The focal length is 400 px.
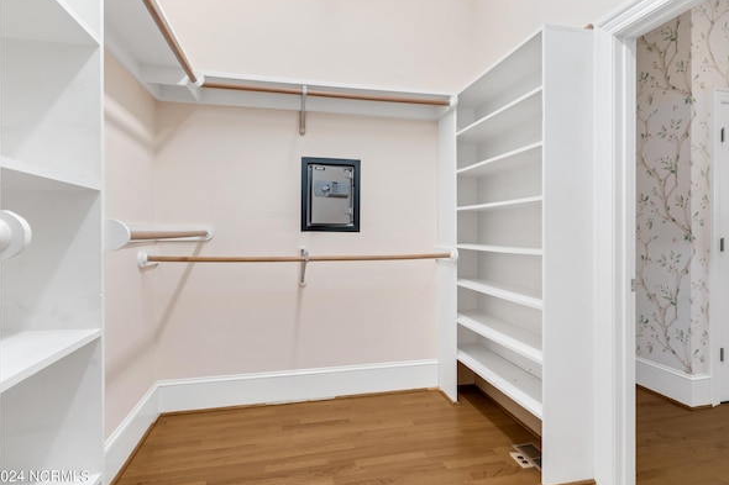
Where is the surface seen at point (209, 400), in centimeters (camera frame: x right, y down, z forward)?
(-92, 94, 241)

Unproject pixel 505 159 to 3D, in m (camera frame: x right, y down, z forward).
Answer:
(0.71, -0.42, 1.98)

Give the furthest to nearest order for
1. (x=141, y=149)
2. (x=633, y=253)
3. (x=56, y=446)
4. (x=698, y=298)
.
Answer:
(x=698, y=298) → (x=141, y=149) → (x=633, y=253) → (x=56, y=446)

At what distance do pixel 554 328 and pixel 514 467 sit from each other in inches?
27.6

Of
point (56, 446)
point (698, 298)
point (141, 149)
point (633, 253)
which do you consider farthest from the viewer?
point (698, 298)

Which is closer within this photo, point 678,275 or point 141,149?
point 141,149

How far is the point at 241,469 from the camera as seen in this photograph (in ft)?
6.02

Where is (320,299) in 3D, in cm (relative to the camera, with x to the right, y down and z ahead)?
(-28, 36, 256)

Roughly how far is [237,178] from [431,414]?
182cm

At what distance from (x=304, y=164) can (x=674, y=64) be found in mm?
2506

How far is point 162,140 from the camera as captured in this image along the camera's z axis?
7.66 ft

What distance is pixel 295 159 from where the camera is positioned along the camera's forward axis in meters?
2.50

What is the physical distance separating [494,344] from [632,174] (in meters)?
1.30

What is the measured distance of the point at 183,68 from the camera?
6.50 ft

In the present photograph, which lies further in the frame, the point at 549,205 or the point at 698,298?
the point at 698,298

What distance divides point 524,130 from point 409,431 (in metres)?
1.76

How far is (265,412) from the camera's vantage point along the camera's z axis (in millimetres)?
2376

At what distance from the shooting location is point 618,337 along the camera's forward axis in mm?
1633

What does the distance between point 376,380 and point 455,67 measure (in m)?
2.20

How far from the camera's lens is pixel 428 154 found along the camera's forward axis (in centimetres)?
269

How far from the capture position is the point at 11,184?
2.83 ft

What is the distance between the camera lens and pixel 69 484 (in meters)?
0.93

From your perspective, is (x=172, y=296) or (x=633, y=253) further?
(x=172, y=296)
